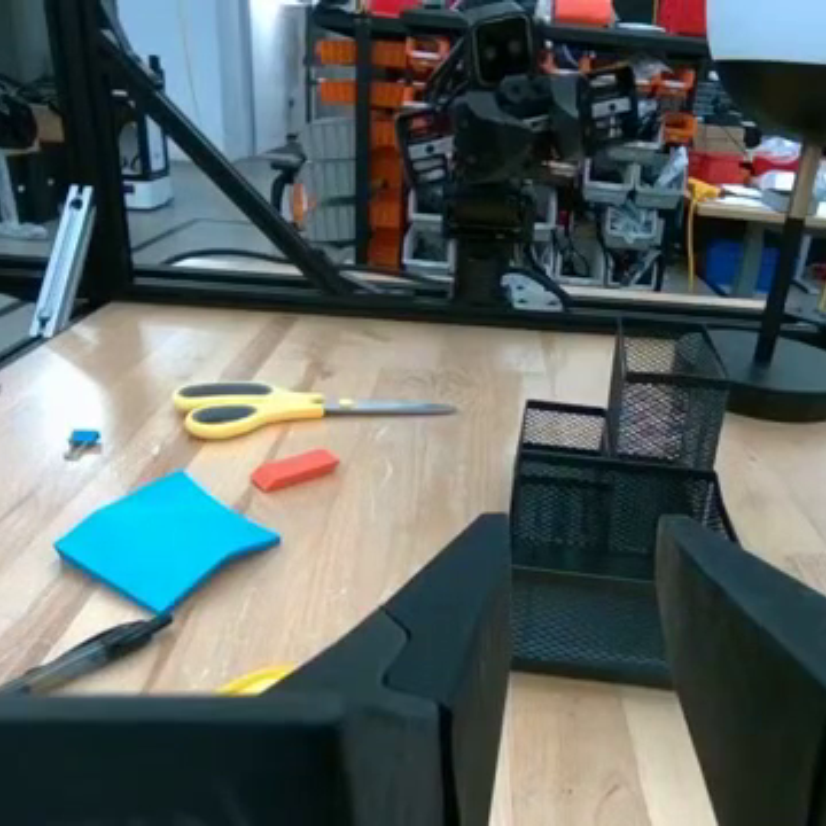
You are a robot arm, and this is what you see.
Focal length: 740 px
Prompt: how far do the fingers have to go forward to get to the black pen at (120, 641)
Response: 15.1cm

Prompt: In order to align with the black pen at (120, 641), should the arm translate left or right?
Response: left

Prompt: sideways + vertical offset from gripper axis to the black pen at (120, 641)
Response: 17.0cm left and 13.6cm down

